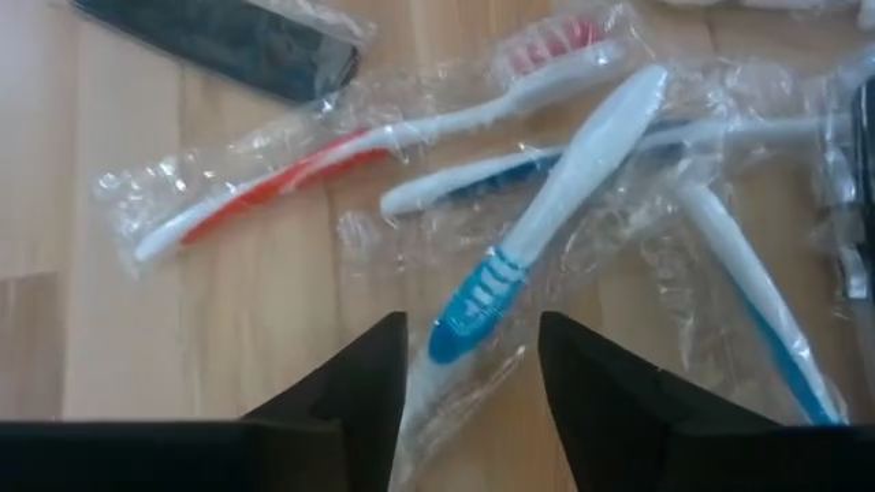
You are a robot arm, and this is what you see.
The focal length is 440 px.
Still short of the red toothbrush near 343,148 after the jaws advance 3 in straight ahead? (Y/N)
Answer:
N
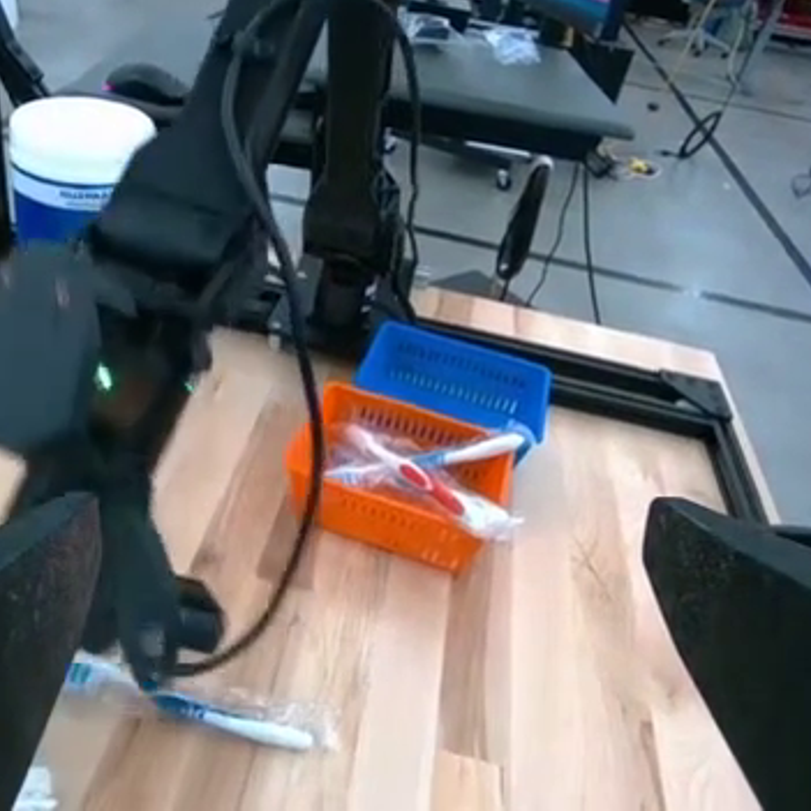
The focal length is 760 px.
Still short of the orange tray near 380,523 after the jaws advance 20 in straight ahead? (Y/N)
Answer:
N
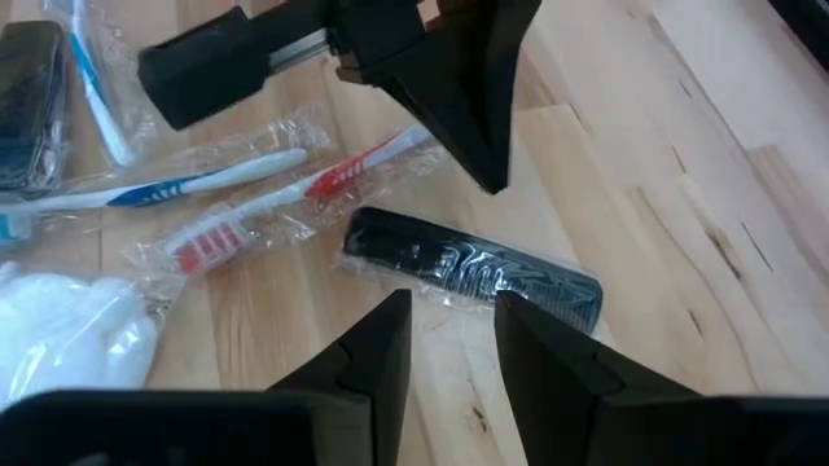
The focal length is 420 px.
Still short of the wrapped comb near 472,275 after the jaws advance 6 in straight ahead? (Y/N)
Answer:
N
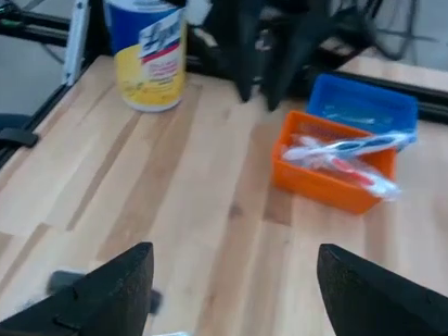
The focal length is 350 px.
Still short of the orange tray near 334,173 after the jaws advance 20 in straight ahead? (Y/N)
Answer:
N
